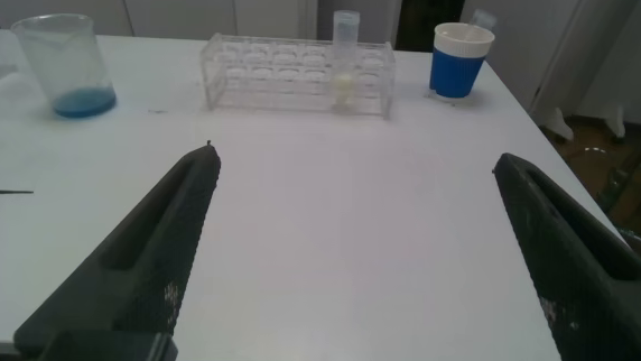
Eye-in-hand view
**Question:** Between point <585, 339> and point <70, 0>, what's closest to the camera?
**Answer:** point <585, 339>

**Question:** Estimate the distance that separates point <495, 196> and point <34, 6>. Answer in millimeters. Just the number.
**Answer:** 1580

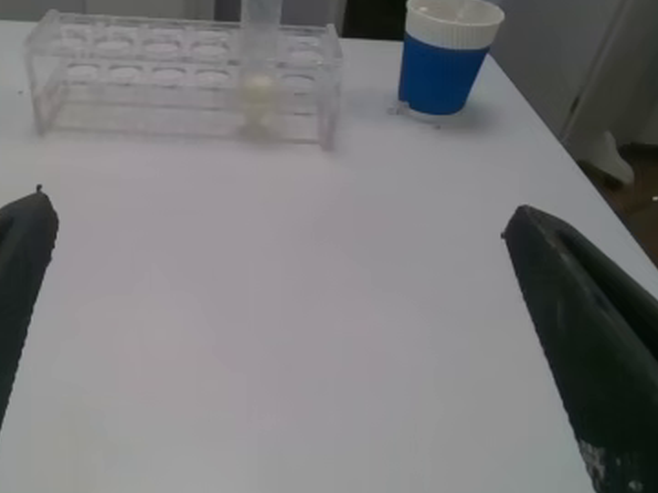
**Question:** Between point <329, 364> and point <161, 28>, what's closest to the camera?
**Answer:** point <329, 364>

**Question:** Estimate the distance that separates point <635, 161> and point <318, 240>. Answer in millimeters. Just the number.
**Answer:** 1831

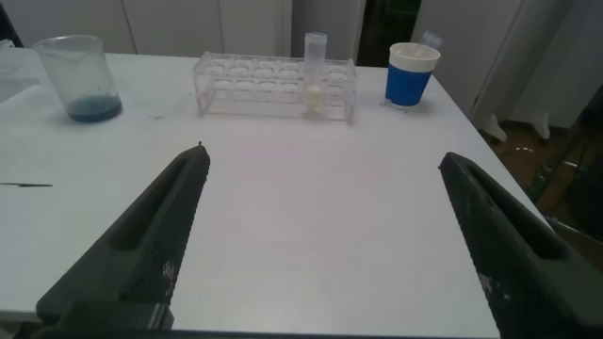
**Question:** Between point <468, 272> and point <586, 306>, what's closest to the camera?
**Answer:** point <586, 306>

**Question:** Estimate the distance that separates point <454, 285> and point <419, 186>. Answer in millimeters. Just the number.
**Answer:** 128

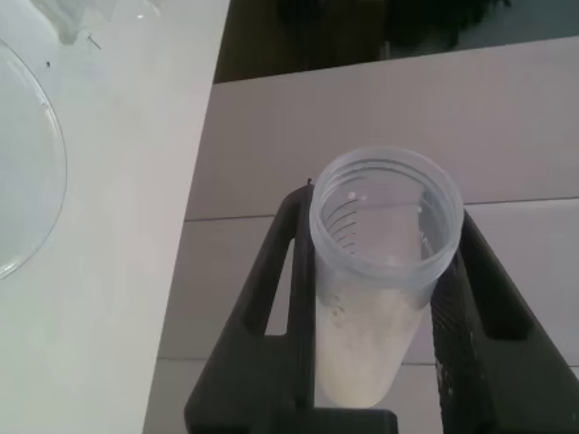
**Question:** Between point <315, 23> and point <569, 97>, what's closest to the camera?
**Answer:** point <569, 97>

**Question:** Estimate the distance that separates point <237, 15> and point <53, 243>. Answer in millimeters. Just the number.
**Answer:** 2571

